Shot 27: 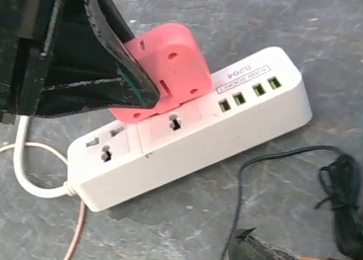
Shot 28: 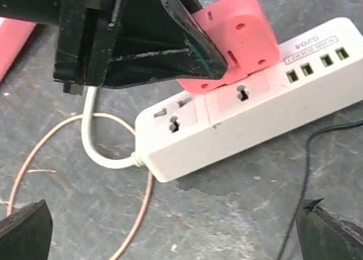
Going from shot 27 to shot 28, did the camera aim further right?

no

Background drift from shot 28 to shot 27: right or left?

left

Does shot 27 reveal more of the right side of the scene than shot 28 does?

yes

